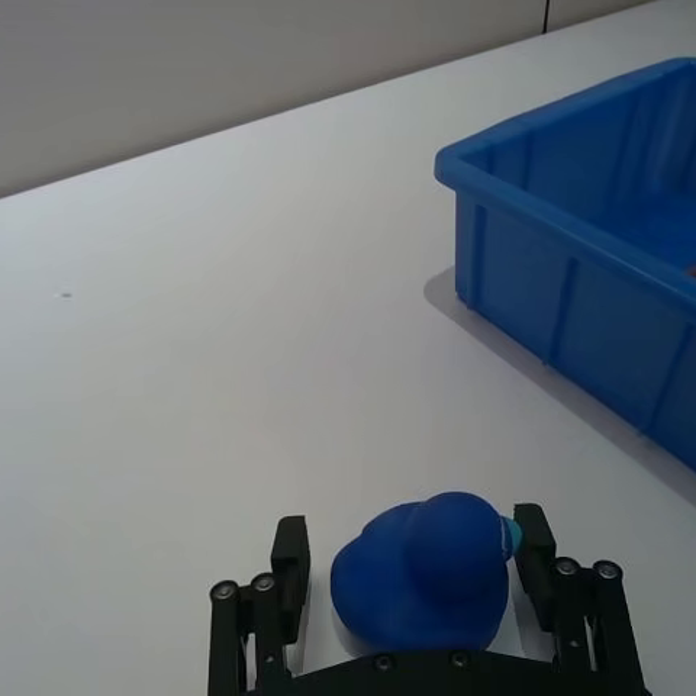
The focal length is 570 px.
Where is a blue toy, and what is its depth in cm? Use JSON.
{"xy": [421, 583], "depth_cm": 14.8}
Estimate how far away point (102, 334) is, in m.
0.271
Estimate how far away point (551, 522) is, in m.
0.190
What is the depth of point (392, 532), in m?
0.163
